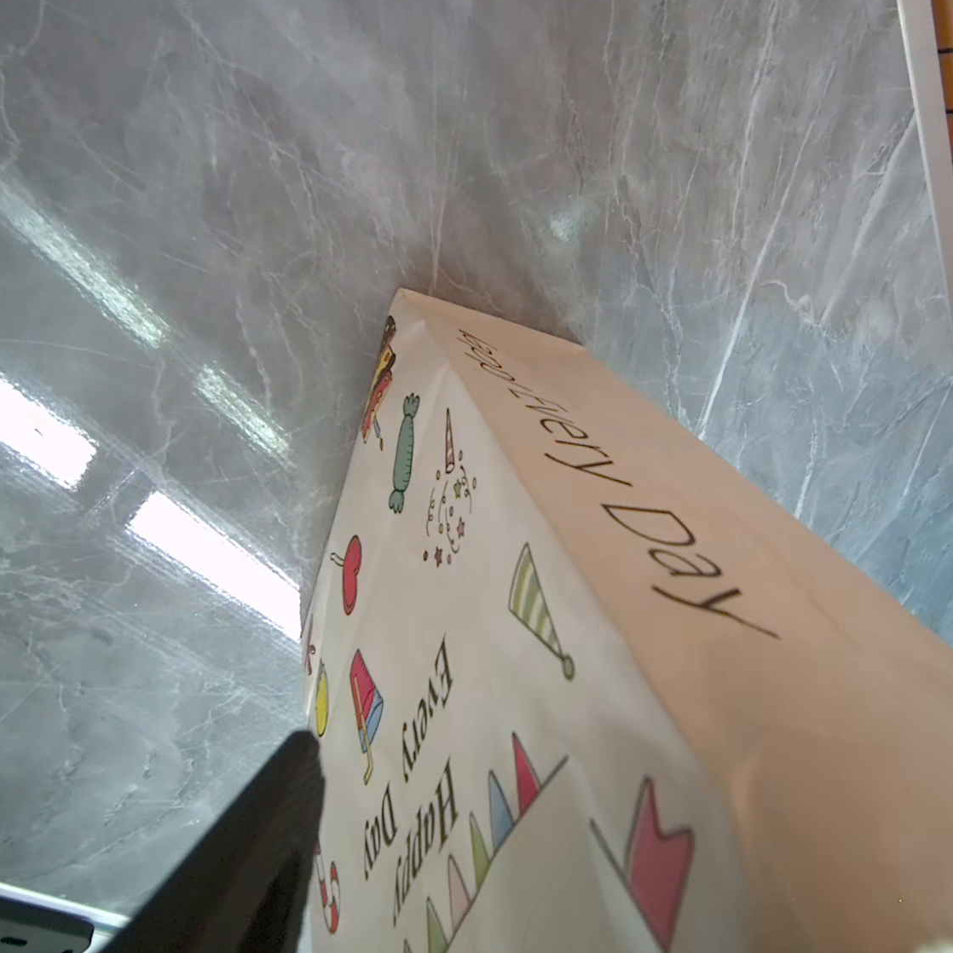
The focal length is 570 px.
Operator: Which way is the paper bag at (656, 742) from the hand, and how far along each of the hand's axes?
Robot: To touch the paper bag at (656, 742), the robot must shift its gripper 0.023 m to the right, 0.013 m up and 0.007 m back.
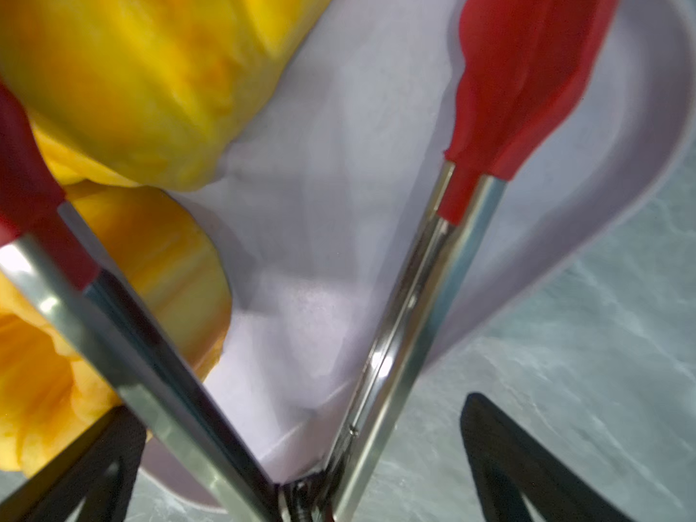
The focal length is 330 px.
Operator: Which way is the tray at (309, 211) from the hand, and how far along each of the hand's axes?
Robot: To touch the tray at (309, 211), the robot must shift its gripper 0.001 m to the right, 0.043 m up and 0.037 m forward.
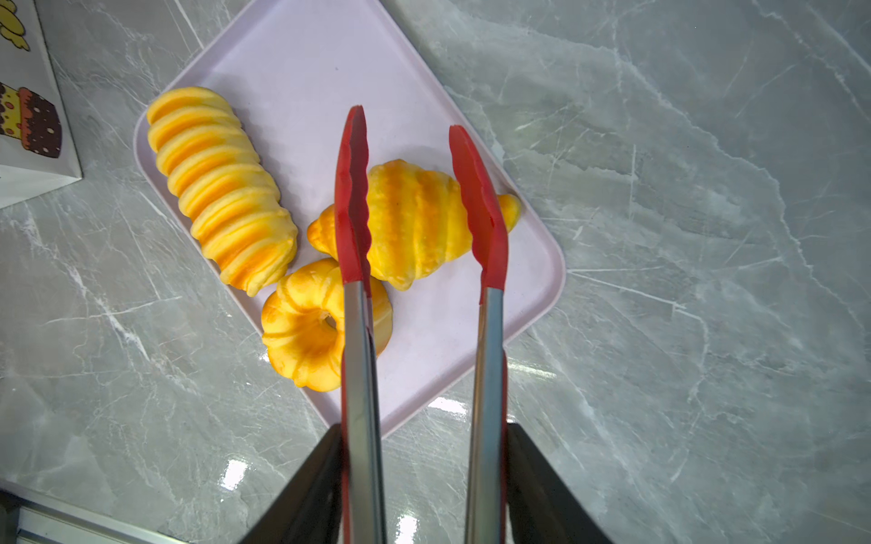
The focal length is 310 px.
Operator: Which way is the lilac tray at (304, 59) from the hand, and how far along each of the hand's axes?
Robot: To touch the lilac tray at (304, 59), the robot must shift its gripper 0.098 m to the left, 0.116 m up and 0.219 m forward.
